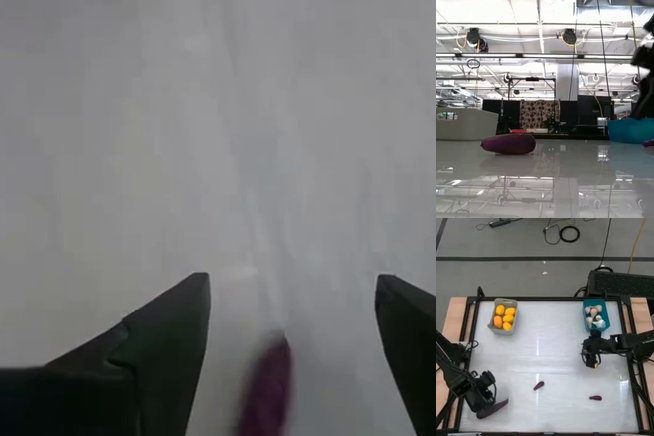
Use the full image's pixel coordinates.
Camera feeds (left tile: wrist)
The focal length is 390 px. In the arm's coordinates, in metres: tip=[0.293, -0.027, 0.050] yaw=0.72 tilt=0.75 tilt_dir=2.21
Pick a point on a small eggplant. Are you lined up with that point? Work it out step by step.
Small eggplant: at (268, 383)
Spot straight below the gripper: (274, 315)
Offset right in the picture ≈ -0.003 m
Offset up in the picture ≈ -0.026 m
Picture right, in the arm's axes = (cos(yaw), sin(yaw)) = (cos(0.72), sin(0.72)) = (0.752, 0.659)
Picture up, in the arm's axes = (-sin(yaw), cos(yaw)) = (-0.659, 0.752)
Move = offset right × picture right + offset up × picture up = -0.003 × (0.752, 0.659) + (-0.026) × (-0.659, 0.752) = (0.015, -0.022) m
Goal = tip + move = (0.293, -0.027) + (0.015, -0.022) = (0.308, -0.049) m
Length of the move = √(0.015² + (-0.022)²) = 0.027 m
Lined up (within 0.02 m)? 0.027 ≥ 0.02, so no
